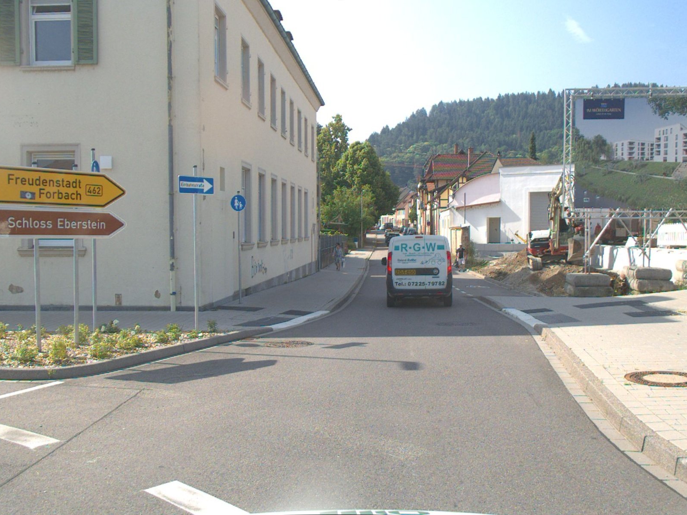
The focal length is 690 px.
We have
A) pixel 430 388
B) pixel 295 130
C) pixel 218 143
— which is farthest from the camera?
pixel 295 130

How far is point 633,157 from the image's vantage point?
20015 millimetres

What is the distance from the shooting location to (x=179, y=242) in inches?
626

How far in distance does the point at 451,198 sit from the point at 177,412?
6818cm

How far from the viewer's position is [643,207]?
20004mm

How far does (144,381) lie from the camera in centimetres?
800

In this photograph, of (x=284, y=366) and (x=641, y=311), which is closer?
(x=284, y=366)

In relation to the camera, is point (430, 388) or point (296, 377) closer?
point (430, 388)

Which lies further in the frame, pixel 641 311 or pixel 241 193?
pixel 241 193

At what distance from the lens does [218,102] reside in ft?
56.5

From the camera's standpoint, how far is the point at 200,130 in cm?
1576

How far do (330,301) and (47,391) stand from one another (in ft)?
38.5

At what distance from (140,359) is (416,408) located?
4.50 meters

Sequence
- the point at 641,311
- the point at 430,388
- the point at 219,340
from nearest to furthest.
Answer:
the point at 430,388 < the point at 219,340 < the point at 641,311

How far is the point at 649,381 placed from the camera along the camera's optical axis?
6998 mm

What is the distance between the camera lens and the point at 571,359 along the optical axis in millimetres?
8639

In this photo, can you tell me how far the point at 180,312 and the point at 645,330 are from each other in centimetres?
962

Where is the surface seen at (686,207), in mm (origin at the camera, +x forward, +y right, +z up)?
(19842, 9771, 1365)

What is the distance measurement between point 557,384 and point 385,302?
12282 mm

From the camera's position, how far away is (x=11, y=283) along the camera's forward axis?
53.3 ft

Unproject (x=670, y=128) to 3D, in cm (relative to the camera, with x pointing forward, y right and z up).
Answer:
(1988, 935, 353)

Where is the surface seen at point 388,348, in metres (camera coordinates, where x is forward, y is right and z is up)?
(10.36, 0.67, -1.30)

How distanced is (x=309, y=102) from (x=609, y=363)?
29630mm
